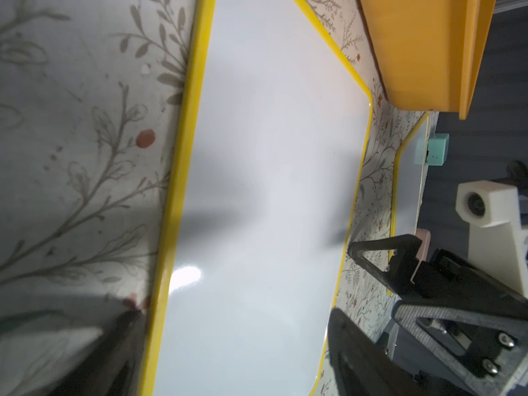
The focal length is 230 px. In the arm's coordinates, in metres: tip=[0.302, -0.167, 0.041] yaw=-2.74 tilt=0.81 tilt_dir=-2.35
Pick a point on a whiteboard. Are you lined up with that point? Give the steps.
Whiteboard: pixel (260, 209)
Going straight down, the gripper lands at: (194, 290)
Error right in the image ≈ 0.047 m
Error up in the image ≈ 0.030 m
Image right, in the arm's axes = (cos(yaw), sin(yaw)) = (cos(-2.74), sin(-2.74)) = (-0.920, -0.391)
Image up, in the arm's axes = (-sin(yaw), cos(yaw)) = (0.391, -0.920)
Move = error right × image right + error up × image up = 0.047 × (-0.920, -0.391) + 0.030 × (0.391, -0.920) = (-0.032, -0.046) m
Goal = tip + move = (0.302, -0.167) + (-0.032, -0.046) = (0.270, -0.213) m
Length of the move = √((-0.032)² + (-0.046)²) = 0.056 m
Lined up (within 0.02 m)? 0.056 ≥ 0.02, so no
